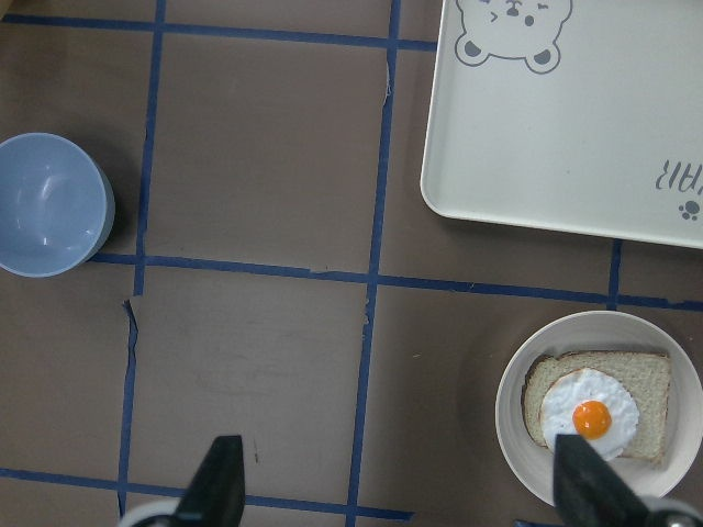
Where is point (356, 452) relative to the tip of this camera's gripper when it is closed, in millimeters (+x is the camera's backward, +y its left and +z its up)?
(-360, 10, -134)

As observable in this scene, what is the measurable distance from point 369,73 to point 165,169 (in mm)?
230

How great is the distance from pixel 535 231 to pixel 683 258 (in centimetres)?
14.9

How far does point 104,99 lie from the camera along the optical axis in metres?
0.523

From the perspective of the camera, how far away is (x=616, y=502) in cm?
11.1

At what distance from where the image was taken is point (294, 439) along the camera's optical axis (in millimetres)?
523

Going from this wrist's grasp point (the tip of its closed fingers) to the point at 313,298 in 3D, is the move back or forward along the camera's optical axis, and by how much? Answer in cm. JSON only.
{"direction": "forward", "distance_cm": 35.9}

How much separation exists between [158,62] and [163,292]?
0.775 ft

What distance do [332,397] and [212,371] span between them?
0.126 m

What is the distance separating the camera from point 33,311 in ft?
1.737

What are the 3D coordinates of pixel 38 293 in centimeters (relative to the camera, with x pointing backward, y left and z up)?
(-52.9, 32.8, -2.9)

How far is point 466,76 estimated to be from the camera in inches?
20.00

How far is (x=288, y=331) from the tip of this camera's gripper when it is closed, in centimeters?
37.0

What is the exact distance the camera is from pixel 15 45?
525 millimetres

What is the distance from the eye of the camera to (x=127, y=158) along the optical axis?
0.523 metres

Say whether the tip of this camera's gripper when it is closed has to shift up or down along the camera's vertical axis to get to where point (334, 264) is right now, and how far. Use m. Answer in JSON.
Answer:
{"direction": "up", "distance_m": 0.059}

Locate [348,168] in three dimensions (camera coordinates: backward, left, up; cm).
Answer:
(-51.6, 0.6, 9.8)

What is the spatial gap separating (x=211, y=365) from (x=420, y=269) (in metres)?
0.235

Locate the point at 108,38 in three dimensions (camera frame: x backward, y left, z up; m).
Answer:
(-0.522, 0.253, 0.233)

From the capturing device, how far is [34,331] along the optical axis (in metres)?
0.530

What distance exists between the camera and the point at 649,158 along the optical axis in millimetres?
504

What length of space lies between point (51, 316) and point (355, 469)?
0.353m
